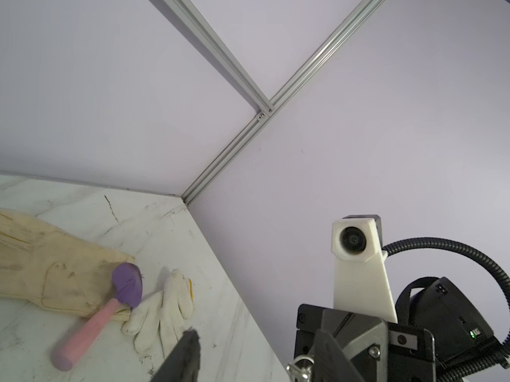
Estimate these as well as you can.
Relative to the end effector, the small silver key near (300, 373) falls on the right.
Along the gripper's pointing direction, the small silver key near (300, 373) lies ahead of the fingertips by 23 millimetres.
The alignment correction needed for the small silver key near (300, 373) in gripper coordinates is 23 millimetres right and 52 millimetres down.
